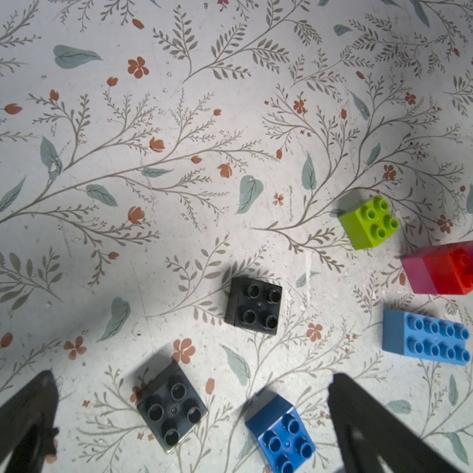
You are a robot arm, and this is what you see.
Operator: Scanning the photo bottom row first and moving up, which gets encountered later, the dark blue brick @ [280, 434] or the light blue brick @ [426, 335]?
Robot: The light blue brick
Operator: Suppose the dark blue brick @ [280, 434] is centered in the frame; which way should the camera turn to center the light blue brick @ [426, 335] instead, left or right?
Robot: Right
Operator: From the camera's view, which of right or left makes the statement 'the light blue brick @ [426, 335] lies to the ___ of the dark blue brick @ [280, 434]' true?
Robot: Right
